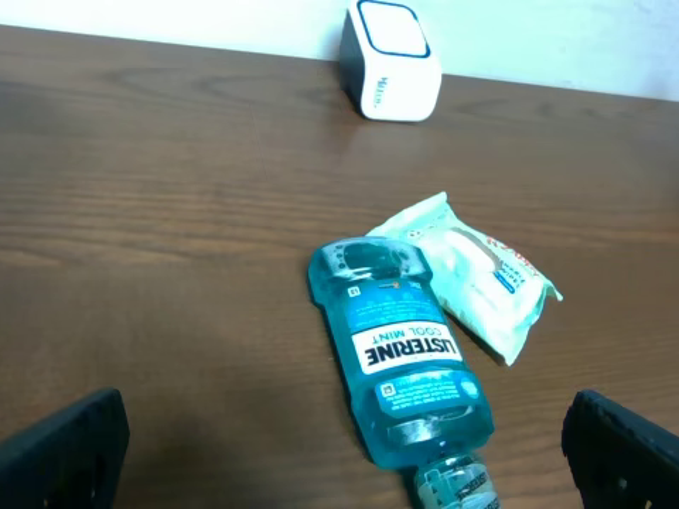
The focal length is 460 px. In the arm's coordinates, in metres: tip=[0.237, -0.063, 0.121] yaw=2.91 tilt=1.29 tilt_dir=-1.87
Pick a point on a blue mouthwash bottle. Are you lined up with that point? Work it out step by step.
Blue mouthwash bottle: pixel (416, 395)
Spot straight below the gripper: below the image
Offset right in the image ≈ 0.058 m
Offset up in the image ≈ 0.066 m
Image right, in the arm's axes = (cos(yaw), sin(yaw)) = (cos(2.91), sin(2.91)) = (-0.973, 0.230)
Image up, in the arm's axes = (-sin(yaw), cos(yaw)) = (-0.230, -0.973)
Move = offset right × image right + offset up × image up = 0.058 × (-0.973, 0.230) + 0.066 × (-0.230, -0.973) = (-0.072, -0.051) m
New position = tip + move = (0.237, -0.063) + (-0.072, -0.051) = (0.165, -0.114) m
Length of the move = √((-0.072)² + (-0.051)²) = 0.088 m
Lined up (within 0.02 m)? 0.088 ≥ 0.02, so no
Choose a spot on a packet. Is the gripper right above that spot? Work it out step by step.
Packet: pixel (491, 289)
Spot straight below the gripper: below the image
Offset right in the image ≈ 0.118 m
Offset up in the image ≈ 0.149 m
Image right, in the arm's axes = (cos(yaw), sin(yaw)) = (cos(2.91), sin(2.91)) = (-0.973, 0.230)
Image up, in the arm's axes = (-sin(yaw), cos(yaw)) = (-0.230, -0.973)
Move = offset right × image right + offset up × image up = 0.118 × (-0.973, 0.230) + 0.149 × (-0.230, -0.973) = (-0.149, -0.118) m
New position = tip + move = (0.237, -0.063) + (-0.149, -0.118) = (0.088, -0.181) m
Length of the move = √((-0.149)² + (-0.118)²) = 0.190 m
Lined up (within 0.02 m)? 0.190 ≥ 0.02, so no
